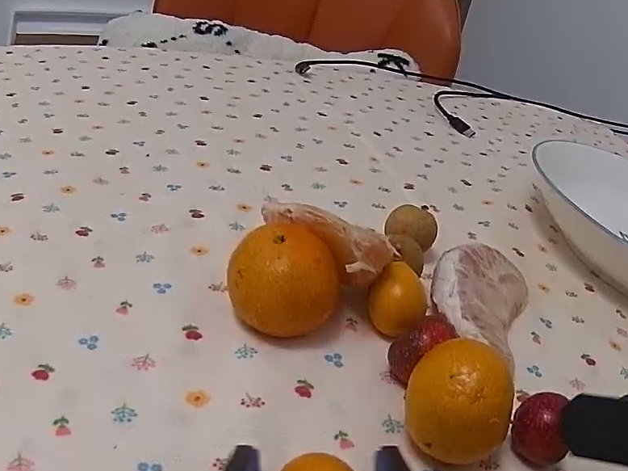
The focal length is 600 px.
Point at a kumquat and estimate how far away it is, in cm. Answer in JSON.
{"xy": [397, 300], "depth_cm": 22.7}
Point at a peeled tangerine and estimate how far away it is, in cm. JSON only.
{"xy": [334, 239], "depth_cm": 21.3}
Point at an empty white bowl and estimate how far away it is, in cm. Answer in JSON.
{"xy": [609, 254], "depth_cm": 29.5}
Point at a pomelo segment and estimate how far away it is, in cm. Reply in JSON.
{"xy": [479, 296], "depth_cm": 24.7}
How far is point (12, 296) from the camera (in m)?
0.205
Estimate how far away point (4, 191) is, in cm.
25.9
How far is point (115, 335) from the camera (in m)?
0.203
